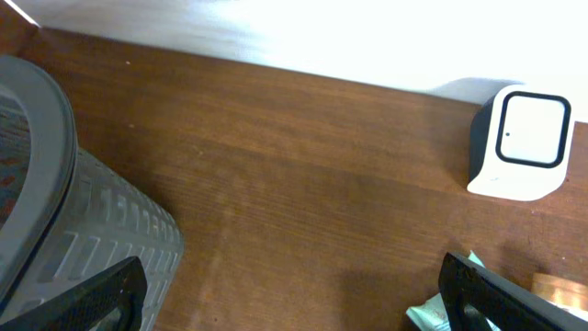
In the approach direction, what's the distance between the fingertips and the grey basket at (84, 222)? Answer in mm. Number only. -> 79
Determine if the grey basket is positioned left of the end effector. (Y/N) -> Y
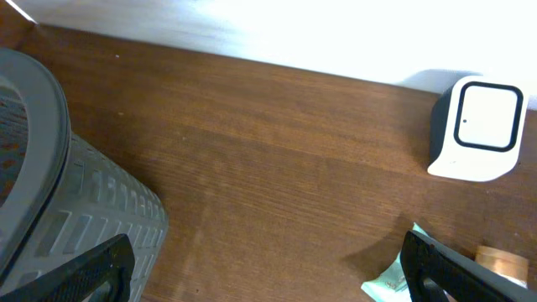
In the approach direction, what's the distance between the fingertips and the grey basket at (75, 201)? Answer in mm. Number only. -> 81
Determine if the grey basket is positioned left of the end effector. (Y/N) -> Y
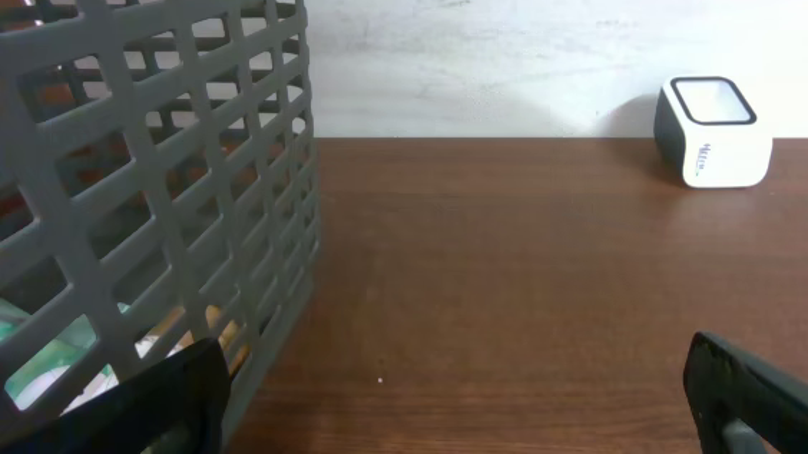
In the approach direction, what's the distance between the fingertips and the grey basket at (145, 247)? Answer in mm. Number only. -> 67
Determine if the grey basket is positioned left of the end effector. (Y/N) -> Y
